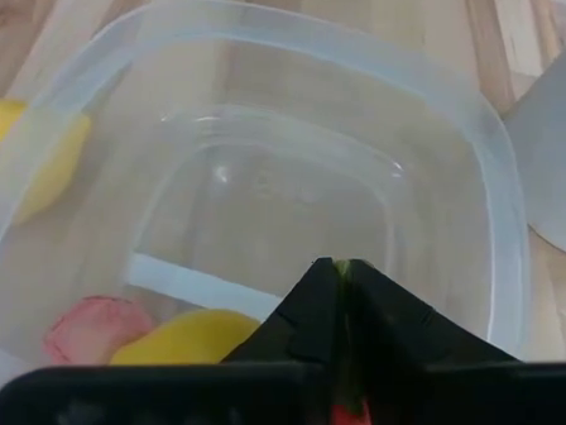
The z-distance from the camera to pixel (289, 23) is 17.3 centimetres.
As for pixel (30, 167) and pixel (172, 172), the farther away is pixel (172, 172).
In camera coordinates, pixel (564, 191) has a depth of 16.8 centimetres.
In camera coordinates, pixel (408, 243) has a depth of 17.9 centimetres.
Seen from the camera, pixel (417, 197) lies at a depth of 18.8 centimetres.
The depth at pixel (474, 263) is 16.3 centimetres.
The straight-line distance between pixel (408, 243) and pixel (564, 191) is 7.0 centimetres.
